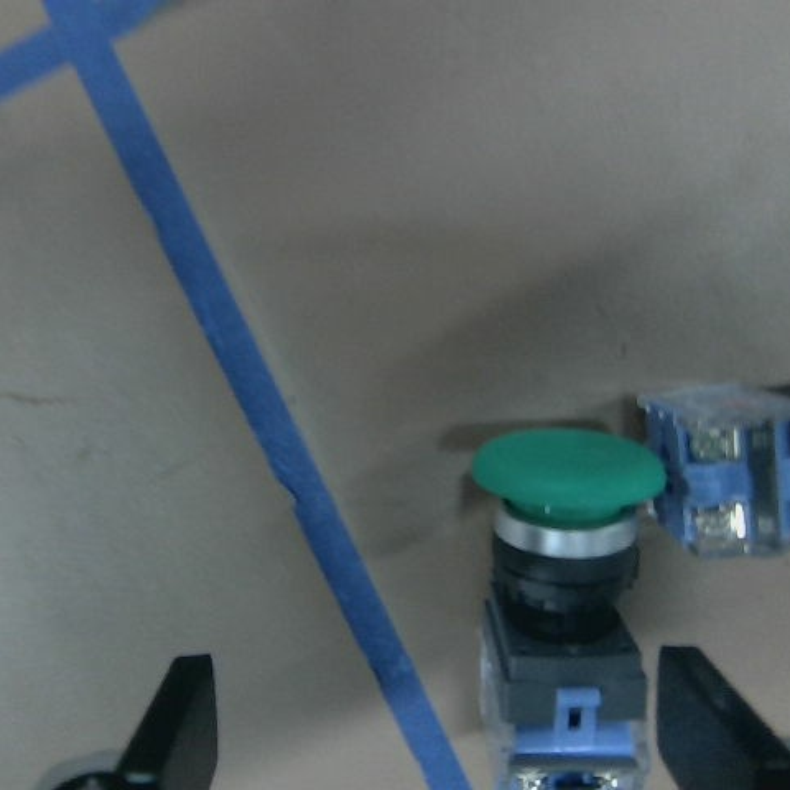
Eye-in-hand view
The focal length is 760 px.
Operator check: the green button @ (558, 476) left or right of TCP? Right for the green button @ (558, 476).
